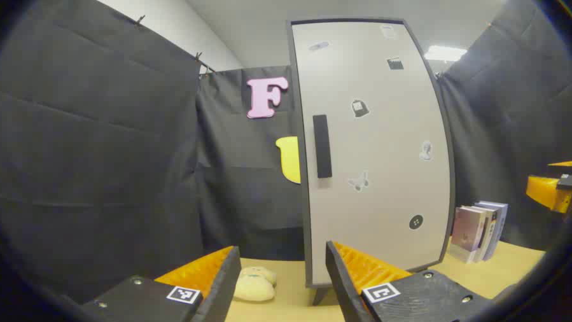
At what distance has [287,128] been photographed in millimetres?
1261

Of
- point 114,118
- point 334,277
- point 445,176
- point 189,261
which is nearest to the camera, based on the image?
point 334,277

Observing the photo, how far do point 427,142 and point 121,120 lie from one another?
1.194 m

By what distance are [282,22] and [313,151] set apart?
9.534 feet

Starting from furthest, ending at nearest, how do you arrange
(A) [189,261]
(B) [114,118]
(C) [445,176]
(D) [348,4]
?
(D) [348,4] → (A) [189,261] → (B) [114,118] → (C) [445,176]

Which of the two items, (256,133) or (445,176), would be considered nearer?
(445,176)

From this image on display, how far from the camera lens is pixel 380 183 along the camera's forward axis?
1.432 feet

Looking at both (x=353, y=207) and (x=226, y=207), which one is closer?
(x=353, y=207)

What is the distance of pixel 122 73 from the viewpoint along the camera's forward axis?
2.309 ft

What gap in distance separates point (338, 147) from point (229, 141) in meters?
0.926

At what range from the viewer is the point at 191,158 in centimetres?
121.7

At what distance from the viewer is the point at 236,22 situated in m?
2.272

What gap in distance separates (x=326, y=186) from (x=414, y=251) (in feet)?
1.067

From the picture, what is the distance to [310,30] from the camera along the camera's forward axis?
50.8 cm

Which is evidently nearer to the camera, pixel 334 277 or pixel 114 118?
pixel 334 277

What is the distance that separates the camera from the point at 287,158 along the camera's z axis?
118.8 cm

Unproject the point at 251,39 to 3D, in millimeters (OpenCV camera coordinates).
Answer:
(-539, -2212, 2696)

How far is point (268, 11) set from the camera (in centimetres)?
205.9

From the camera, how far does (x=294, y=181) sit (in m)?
1.145

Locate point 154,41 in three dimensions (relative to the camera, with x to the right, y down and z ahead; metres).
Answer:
(-0.861, -0.862, 0.904)

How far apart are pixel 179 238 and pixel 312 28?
128.0 centimetres

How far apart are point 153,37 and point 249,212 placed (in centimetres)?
141.3

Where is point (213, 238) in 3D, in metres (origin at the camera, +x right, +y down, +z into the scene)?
(-0.432, 0.551, 1.116)
